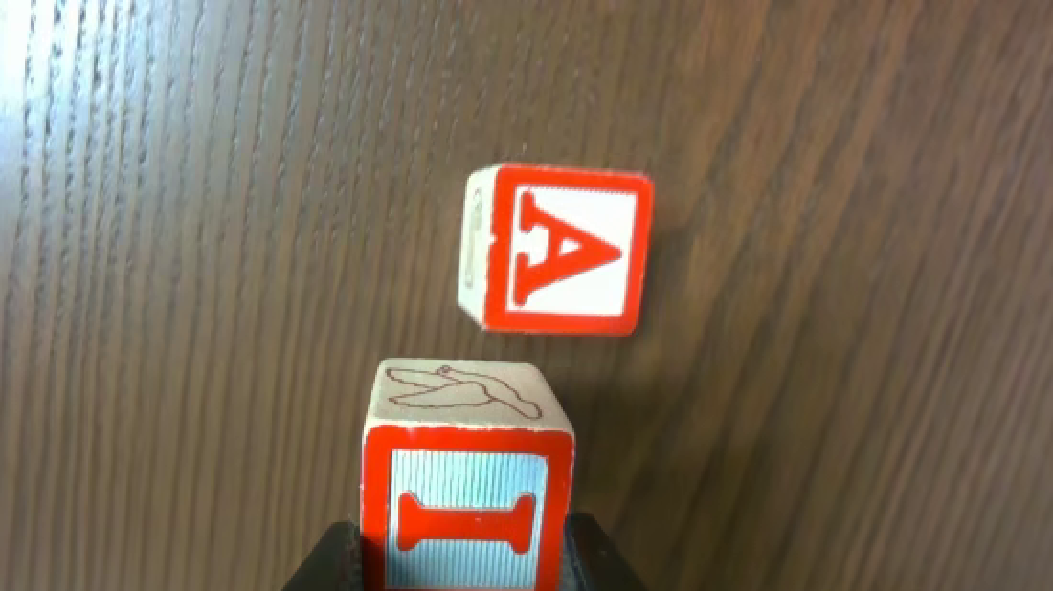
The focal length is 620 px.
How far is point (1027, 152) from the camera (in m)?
0.15
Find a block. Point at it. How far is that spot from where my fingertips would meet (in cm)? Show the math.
Where the fingertips would meet: pixel (448, 569), depth ≈ 9.5 cm
Block: pixel (466, 437), depth ≈ 8.6 cm
Ahead = object depth - fingertip depth = 8.6 - 9.5 = -0.9 cm
Right of the fingertips ≈ 0.2 cm
Down from the fingertips ≈ -2.2 cm
Distance = √(ahead² + right² + down²) = √((-0.9)² + 0.2² + (-2.2)²) = 2.4 cm
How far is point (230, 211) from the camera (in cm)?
13.2
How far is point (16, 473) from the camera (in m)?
0.14
